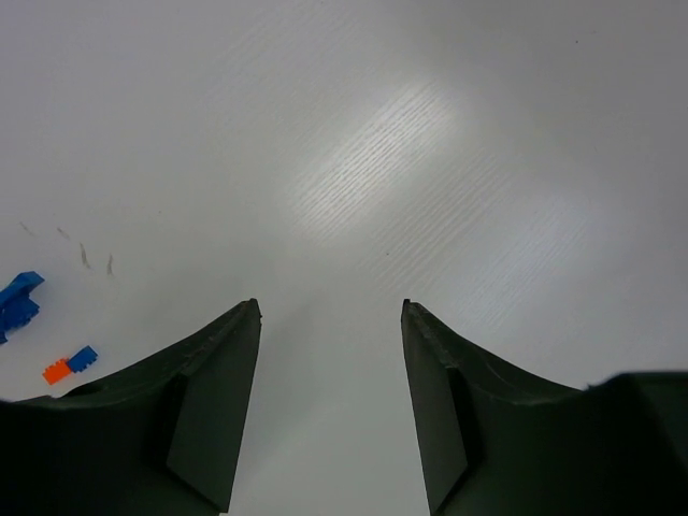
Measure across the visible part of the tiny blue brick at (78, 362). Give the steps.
True size ≈ 1.8 cm
Endpoints: (71, 370), (92, 351)
Size in the image = √((92 - 71)² + (370 - 351)²) = 28 px
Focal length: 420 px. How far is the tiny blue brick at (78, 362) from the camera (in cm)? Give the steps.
Depth = focal length × true size / size in the image = 420 × 1.8 / 28 = 27.0 cm
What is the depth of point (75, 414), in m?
0.050
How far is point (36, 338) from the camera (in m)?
0.282
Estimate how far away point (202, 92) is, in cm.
29.3
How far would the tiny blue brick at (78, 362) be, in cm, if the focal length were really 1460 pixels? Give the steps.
Depth = focal length × true size / size in the image = 1460 × 1.8 / 28 = 93.9 cm
